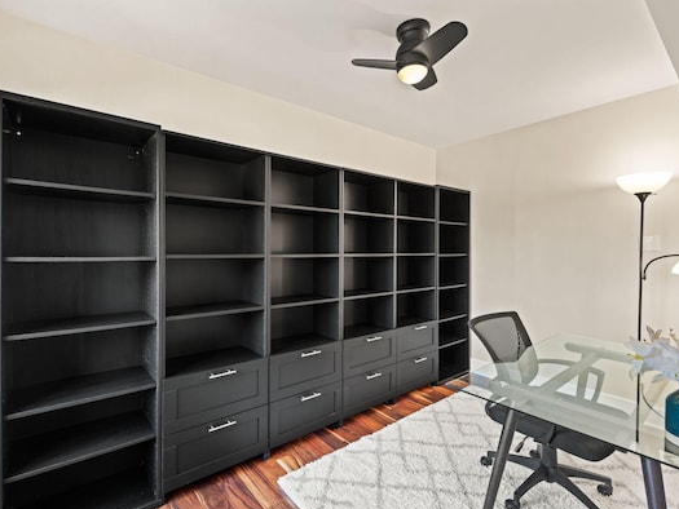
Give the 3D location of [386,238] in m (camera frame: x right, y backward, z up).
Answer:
(0.42, -3.17, 0.15)

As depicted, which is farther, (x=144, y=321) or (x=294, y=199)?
(x=294, y=199)

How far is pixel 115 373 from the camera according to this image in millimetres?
1902

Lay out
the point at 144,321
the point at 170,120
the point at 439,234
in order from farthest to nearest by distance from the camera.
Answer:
1. the point at 439,234
2. the point at 170,120
3. the point at 144,321

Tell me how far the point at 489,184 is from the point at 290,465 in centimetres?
326

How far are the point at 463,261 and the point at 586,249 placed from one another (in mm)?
1085

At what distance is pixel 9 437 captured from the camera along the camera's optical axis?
1.64m

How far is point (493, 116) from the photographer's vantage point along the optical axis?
315cm

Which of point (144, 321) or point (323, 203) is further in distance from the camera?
point (323, 203)

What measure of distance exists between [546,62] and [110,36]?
265 centimetres

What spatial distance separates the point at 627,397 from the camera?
1787 mm

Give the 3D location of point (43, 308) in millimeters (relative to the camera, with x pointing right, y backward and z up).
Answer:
(-1605, -1749, -289)

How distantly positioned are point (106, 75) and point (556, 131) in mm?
3646

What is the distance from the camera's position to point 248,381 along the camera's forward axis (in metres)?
2.13

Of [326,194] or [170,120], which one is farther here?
[326,194]

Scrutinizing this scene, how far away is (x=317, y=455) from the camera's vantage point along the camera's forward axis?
229 centimetres

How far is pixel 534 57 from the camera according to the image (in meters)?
2.17

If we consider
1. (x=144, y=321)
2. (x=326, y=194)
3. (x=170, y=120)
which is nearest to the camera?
(x=144, y=321)

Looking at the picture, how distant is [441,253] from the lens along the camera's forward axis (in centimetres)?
363

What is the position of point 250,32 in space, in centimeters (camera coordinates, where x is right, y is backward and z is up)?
(-51, -187, 124)

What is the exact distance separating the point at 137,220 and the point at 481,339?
218cm

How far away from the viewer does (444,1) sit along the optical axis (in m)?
1.65

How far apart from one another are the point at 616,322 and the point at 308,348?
2.60 metres
